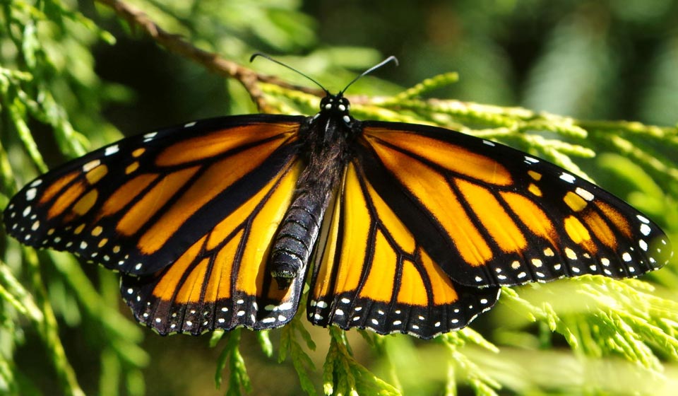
Query: So how far away from us is the butterfly at (325, 217) in this picture? Give it in cm. Just the number.
Result: 14.7
Query: Tell me the distance from the viewpoint to the surface at (429, 273). Give it in cm. Just the number.
Result: 13.9
Query: What distance separates the surface at (615, 210) from the camera? Give it in cm. Just the number.
Result: 13.0
